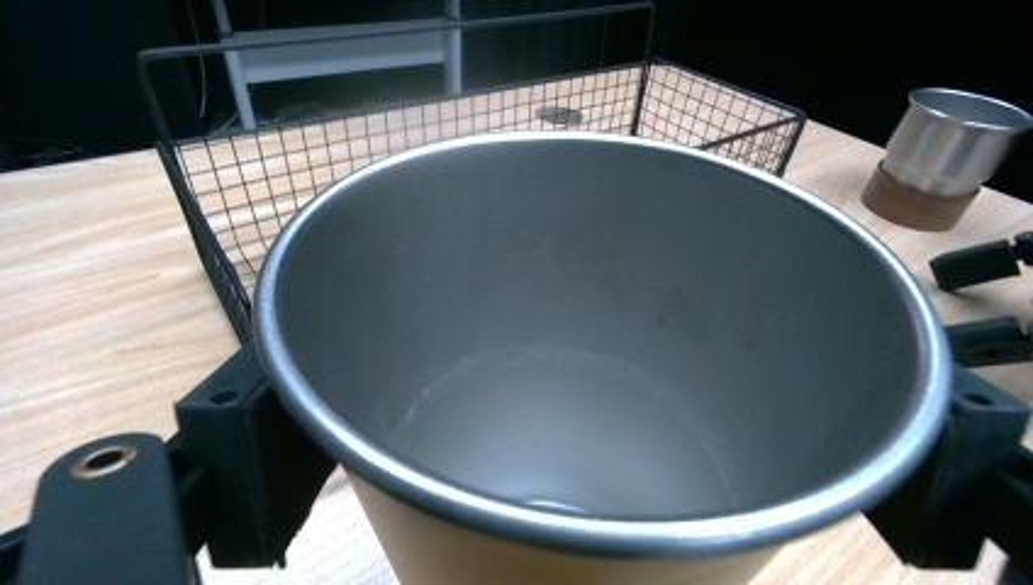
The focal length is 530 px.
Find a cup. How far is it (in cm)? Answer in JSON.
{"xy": [958, 130], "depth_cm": 36.1}
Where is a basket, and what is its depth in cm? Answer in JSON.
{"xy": [712, 115], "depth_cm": 56.2}
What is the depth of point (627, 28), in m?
1.484
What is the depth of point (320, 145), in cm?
44.9
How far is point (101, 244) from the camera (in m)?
0.322
